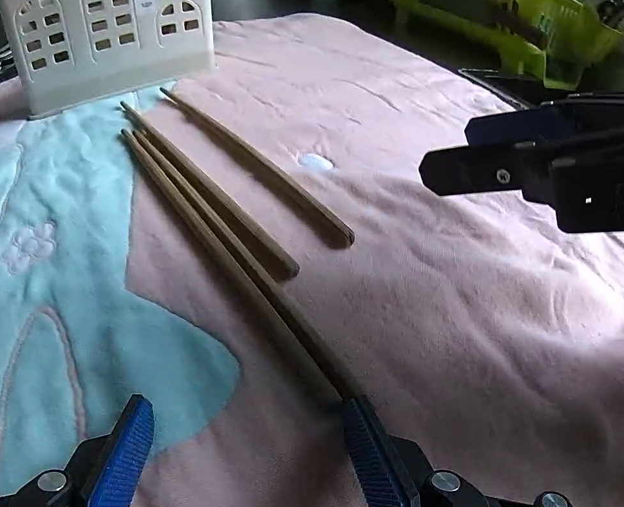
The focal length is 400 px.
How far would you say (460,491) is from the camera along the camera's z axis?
6.8cm

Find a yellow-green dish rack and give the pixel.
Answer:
(565, 23)

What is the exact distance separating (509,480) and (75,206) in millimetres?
244

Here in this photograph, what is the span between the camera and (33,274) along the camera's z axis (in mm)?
159

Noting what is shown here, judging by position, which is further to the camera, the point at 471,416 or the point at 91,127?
the point at 91,127

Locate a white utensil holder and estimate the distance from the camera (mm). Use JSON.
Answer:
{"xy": [111, 34], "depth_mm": 281}

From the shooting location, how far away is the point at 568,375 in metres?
0.140

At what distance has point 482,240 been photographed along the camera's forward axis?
198 mm

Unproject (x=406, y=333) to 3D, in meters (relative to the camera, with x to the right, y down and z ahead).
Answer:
(0.038, 0.030, 0.152)

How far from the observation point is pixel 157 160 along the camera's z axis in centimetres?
22.6

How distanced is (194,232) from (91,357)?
76 mm

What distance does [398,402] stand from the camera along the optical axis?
13.0cm

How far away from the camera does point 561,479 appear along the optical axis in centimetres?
10.7

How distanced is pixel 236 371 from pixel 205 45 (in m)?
0.330

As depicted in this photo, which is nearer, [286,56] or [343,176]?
[343,176]

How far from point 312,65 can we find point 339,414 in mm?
355

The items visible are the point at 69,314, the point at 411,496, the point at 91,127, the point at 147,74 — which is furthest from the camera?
the point at 147,74

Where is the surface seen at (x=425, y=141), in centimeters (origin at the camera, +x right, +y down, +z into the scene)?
(8.3, -8.2, 27.3)

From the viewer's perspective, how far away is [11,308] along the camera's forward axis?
0.142 metres
